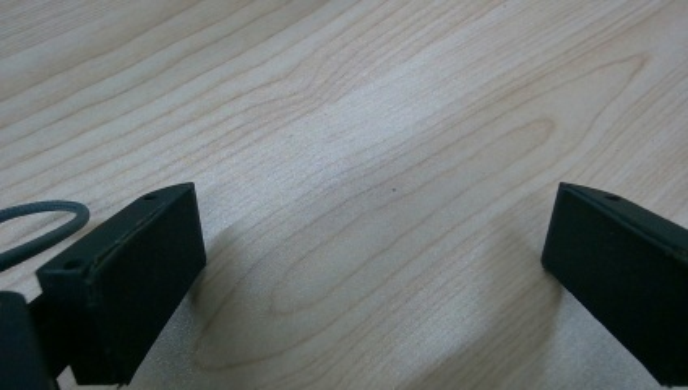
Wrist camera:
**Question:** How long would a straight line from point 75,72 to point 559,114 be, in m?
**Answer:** 0.214 metres

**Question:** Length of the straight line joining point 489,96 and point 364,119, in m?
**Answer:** 0.058 metres

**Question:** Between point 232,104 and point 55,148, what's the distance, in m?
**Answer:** 0.072 metres

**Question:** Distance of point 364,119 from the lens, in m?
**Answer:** 0.150 metres

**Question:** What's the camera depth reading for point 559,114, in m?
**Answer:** 0.154 metres

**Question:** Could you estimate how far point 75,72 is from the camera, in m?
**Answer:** 0.154 metres

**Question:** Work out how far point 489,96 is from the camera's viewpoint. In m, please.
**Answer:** 0.157 metres

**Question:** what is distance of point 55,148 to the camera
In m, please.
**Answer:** 0.141 metres

